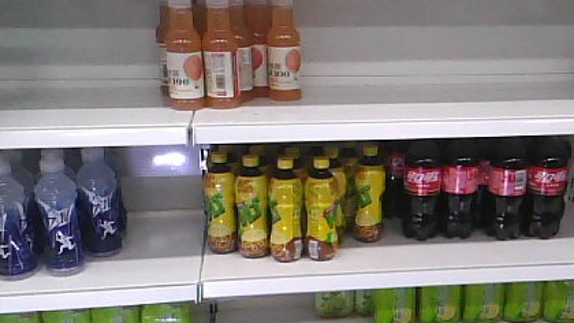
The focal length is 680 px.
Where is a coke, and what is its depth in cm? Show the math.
Position in the image: (424, 152)
Endpoints: (405, 188), (439, 191)
Apparent size = sqrt((439 - 405)**2 + (191 - 188)**2) = 34 px
Actual size ~ 7.2 cm
Distance from the camera = focal length * actual size / apparent size = 680 * 7.2 / 34 = 144.0 cm
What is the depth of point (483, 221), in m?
1.474
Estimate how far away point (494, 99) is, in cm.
137.8
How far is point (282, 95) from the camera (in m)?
1.334
